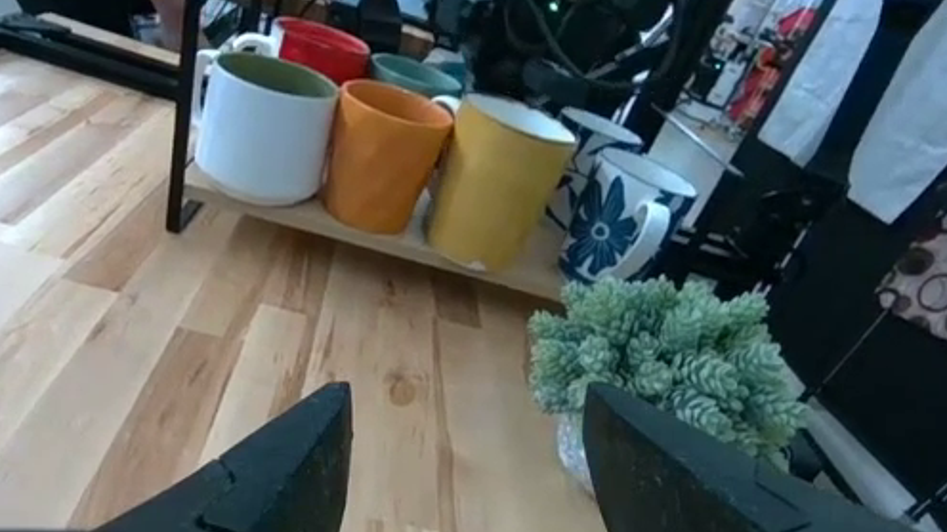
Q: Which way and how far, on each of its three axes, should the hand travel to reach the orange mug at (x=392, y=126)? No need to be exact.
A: Left by 31 mm, up by 24 mm, forward by 363 mm
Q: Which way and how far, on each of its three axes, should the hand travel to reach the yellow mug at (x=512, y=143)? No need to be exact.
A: Right by 56 mm, up by 12 mm, forward by 368 mm
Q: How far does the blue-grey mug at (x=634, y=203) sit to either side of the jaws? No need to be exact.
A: Right by 154 mm
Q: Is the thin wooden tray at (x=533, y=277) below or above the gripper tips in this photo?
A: Above
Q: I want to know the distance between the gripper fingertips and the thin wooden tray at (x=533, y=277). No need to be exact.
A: Approximately 430 mm
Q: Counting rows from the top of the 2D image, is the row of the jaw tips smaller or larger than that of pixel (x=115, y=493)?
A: Smaller
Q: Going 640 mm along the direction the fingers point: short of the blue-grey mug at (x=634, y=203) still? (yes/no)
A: No
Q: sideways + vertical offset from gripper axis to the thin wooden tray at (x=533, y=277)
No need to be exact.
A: Right by 85 mm, down by 103 mm
